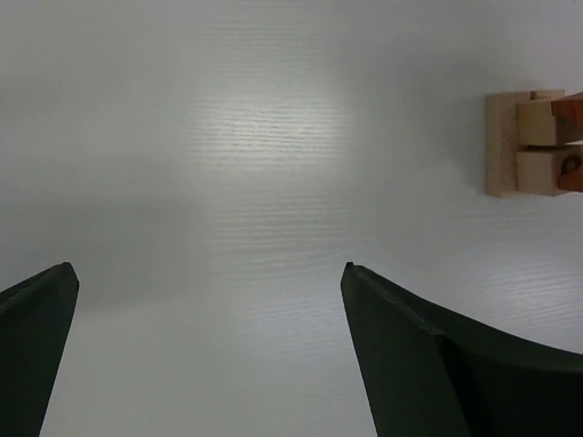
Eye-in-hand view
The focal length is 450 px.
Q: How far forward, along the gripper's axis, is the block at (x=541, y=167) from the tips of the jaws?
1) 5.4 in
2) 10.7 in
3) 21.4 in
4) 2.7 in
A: 1
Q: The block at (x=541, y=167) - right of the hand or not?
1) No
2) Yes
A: 2
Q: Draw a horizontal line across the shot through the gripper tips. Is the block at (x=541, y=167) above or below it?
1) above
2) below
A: 1
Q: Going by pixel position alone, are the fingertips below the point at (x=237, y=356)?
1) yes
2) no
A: 2
